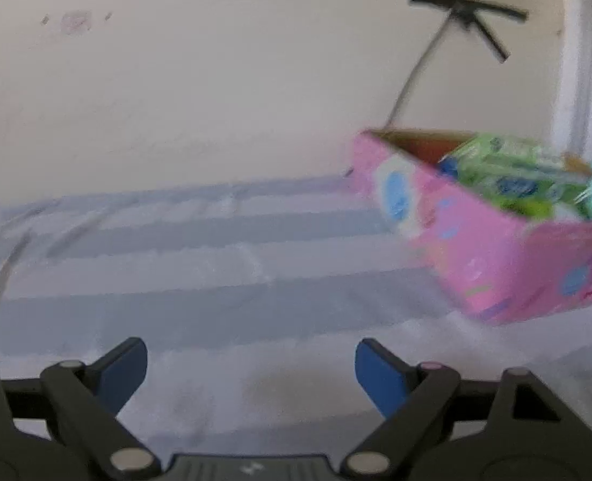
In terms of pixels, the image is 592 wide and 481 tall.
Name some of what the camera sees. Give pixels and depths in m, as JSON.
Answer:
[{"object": "cream wall", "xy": [152, 67], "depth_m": 0.412}, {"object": "pink cardboard box", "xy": [502, 250], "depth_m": 0.216}]

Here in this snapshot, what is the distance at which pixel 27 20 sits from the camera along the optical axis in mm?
337

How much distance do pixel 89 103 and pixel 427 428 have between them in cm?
47.2

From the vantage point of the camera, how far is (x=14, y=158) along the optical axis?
40.2 cm

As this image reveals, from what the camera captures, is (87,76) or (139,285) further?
(87,76)

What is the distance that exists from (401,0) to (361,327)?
0.439 meters

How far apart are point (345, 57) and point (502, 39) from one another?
0.919 ft

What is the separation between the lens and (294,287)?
275 mm

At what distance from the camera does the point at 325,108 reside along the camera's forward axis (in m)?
0.491

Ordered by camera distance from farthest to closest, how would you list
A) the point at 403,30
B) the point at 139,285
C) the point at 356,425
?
1. the point at 403,30
2. the point at 139,285
3. the point at 356,425

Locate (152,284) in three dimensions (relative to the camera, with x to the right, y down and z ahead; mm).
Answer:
(-100, 31, 269)

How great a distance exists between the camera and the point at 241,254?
0.315 metres

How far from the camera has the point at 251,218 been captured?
1.254 ft

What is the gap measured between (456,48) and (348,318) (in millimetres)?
461

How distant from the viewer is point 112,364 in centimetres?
10.3

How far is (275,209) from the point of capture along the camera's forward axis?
40.5 cm

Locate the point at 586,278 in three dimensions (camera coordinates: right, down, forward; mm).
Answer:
(205, 23, 226)

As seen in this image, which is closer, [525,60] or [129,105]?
[129,105]
